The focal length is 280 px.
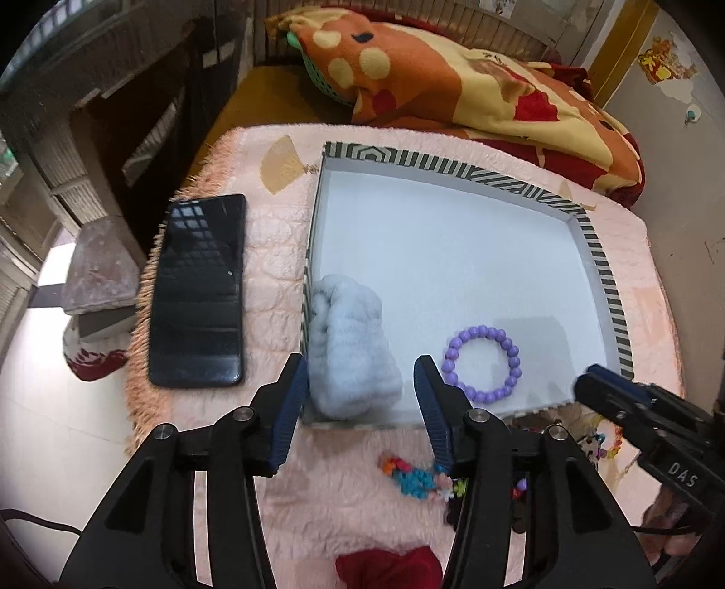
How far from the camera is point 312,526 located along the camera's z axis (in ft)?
0.452

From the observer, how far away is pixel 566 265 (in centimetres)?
26.2

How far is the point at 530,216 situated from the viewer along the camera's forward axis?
0.280m

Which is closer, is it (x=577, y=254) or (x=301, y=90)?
(x=577, y=254)

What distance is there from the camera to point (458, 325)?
209 mm

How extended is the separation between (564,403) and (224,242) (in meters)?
0.294

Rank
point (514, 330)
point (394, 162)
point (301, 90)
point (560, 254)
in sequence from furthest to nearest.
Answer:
point (301, 90), point (560, 254), point (394, 162), point (514, 330)

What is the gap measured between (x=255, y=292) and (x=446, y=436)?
6.53 inches

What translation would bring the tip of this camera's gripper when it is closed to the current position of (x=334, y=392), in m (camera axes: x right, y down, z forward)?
(-0.013, 0.015, 0.008)

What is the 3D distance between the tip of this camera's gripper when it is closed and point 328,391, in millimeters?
23

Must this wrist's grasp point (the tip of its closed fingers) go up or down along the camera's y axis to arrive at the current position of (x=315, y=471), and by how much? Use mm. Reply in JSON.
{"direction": "down", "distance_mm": 78}

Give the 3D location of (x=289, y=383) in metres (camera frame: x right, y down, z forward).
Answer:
(-0.026, 0.032, 0.099)

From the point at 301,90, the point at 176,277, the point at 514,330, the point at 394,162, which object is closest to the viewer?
the point at 176,277

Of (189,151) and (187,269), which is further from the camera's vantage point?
(189,151)

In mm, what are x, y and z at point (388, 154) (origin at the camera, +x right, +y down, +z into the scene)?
(27, -132, 236)

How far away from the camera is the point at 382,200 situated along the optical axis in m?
0.246

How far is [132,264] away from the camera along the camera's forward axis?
45.3 cm

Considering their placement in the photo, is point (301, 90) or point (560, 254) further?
point (301, 90)

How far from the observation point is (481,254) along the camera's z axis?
0.241 m

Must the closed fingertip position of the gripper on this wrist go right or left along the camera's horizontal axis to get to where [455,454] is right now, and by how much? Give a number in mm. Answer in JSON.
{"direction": "right", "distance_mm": 27}

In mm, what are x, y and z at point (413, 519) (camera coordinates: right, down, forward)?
(38, 156, 147)

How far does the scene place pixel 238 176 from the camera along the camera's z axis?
22.9 centimetres

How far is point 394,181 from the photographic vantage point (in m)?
0.258

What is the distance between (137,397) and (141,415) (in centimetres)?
1.4

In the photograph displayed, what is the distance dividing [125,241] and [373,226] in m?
0.323

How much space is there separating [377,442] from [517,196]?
290mm

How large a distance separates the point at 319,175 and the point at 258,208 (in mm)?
62
